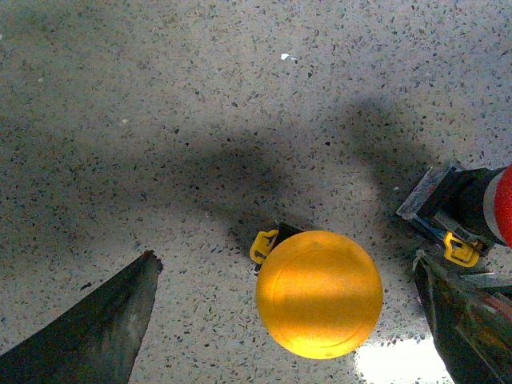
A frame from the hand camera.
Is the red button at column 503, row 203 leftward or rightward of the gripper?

Confirmed: right.

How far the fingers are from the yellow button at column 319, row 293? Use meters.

I estimate 0.015 m.

